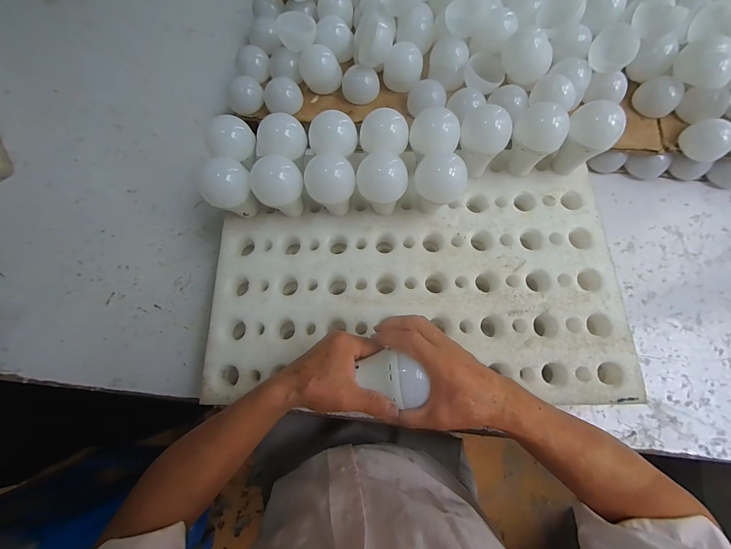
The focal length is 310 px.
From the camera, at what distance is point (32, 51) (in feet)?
2.335

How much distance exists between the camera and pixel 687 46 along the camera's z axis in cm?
48.2

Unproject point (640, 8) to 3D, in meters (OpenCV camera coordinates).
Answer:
(0.431, -0.417, 0.483)

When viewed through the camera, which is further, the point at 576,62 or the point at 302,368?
the point at 576,62

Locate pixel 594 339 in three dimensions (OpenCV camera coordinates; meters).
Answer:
(0.295, 0.084, 0.399)

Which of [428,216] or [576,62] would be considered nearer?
[428,216]

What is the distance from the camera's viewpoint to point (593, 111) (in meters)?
0.404

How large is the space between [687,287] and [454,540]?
0.533 meters

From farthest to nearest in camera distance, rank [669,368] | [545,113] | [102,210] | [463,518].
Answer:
1. [102,210]
2. [669,368]
3. [545,113]
4. [463,518]

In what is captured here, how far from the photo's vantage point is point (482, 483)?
1.076 meters

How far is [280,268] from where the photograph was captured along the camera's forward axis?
44.4 cm

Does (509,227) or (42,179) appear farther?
(42,179)

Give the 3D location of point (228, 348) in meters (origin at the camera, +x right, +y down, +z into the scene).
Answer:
(-0.186, 0.101, 0.420)

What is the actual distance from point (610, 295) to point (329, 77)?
1.826 ft

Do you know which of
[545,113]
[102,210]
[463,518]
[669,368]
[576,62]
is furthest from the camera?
[102,210]

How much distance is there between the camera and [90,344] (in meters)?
0.505

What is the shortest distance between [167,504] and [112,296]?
38.0cm

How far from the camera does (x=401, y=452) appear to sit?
431mm

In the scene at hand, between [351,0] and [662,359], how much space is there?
2.625ft

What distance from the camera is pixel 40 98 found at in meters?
0.685

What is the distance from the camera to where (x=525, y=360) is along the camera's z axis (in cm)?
39.3

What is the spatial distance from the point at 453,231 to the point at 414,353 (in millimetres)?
225

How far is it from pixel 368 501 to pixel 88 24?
1152 millimetres
